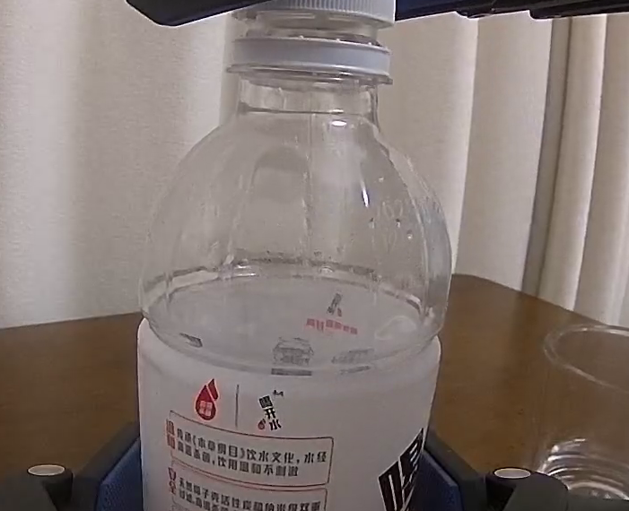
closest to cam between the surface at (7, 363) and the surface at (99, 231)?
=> surface at (7, 363)
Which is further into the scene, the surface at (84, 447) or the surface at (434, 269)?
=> surface at (84, 447)
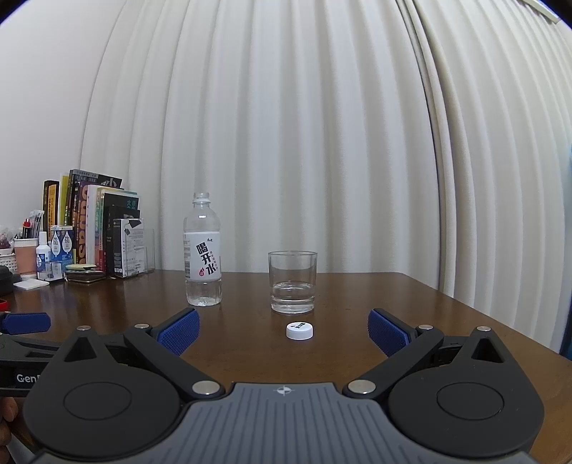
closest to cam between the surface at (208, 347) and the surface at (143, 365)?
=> surface at (143, 365)
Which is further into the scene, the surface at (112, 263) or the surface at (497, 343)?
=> surface at (112, 263)
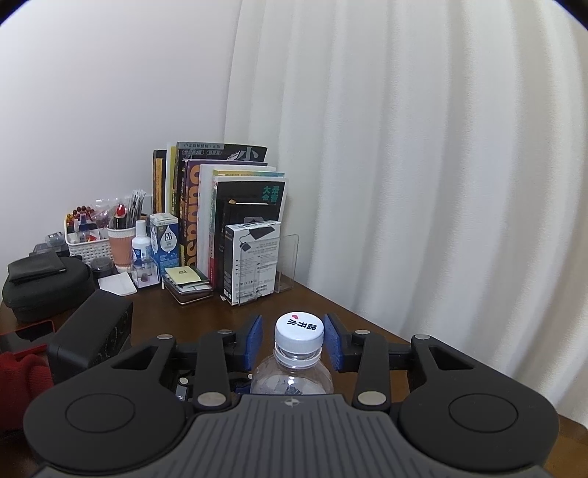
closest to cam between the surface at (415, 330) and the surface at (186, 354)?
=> surface at (186, 354)
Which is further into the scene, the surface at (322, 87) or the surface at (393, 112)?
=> surface at (322, 87)
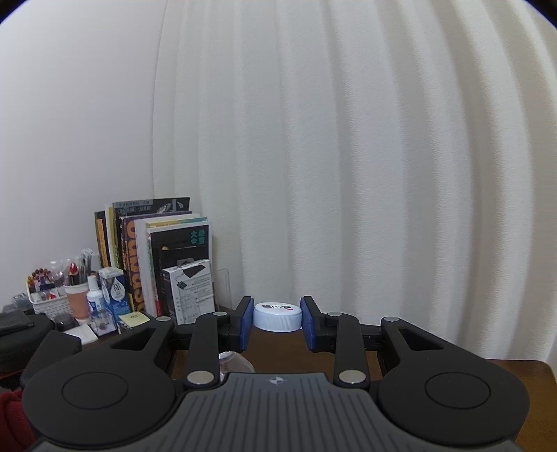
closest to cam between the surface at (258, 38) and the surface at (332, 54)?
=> surface at (332, 54)
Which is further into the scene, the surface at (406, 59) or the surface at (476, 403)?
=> surface at (406, 59)
